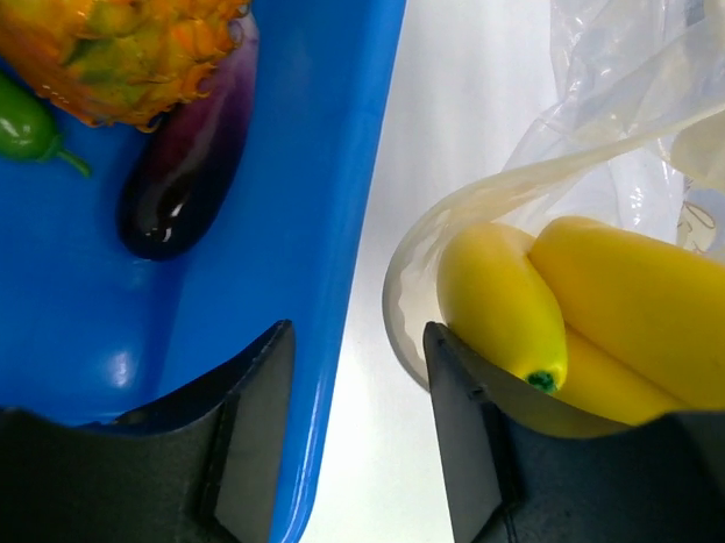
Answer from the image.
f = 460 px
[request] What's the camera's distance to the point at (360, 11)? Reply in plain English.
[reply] Relative to the camera, the point at (360, 11) sits at a depth of 0.201 m.
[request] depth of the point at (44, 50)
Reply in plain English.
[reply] The point at (44, 50) has a depth from the camera of 0.162 m.
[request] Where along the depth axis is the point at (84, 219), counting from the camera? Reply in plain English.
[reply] The point at (84, 219) has a depth from the camera of 0.230 m.
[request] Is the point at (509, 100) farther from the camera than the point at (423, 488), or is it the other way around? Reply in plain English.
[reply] Of the two, the point at (509, 100) and the point at (423, 488), the farther is the point at (509, 100).
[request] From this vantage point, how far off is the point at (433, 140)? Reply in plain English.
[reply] The point at (433, 140) sits 0.381 m from the camera.
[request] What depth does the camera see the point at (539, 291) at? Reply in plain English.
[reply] The range from the camera to the point at (539, 291) is 0.143 m.
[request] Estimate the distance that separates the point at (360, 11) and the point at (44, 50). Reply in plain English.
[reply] Measured point to point, the point at (360, 11) and the point at (44, 50) are 0.124 m apart.
